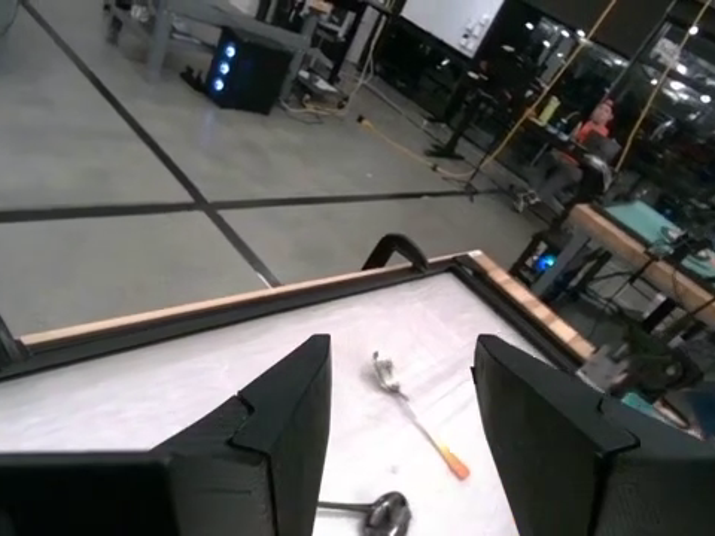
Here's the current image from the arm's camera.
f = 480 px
Taking the spot at pixel (170, 417) as the reference, how far behind it is the spot at pixel (377, 225) in depth (feet)? Answer: 8.6 feet
How much further away from here is the spot at pixel (586, 94) than the spot at pixel (665, 246) (feet)? Answer: 7.1 feet
what is distance of the spot at pixel (332, 335) to the camera
(in feet) Answer: 2.0 feet
Quick check: how far is the spot at pixel (586, 94) from the spot at pixel (531, 273) (feet)? Answer: 8.0 feet
Between the spot at pixel (265, 271) and the spot at pixel (531, 273), which is at greater depth? Answer: The spot at pixel (531, 273)
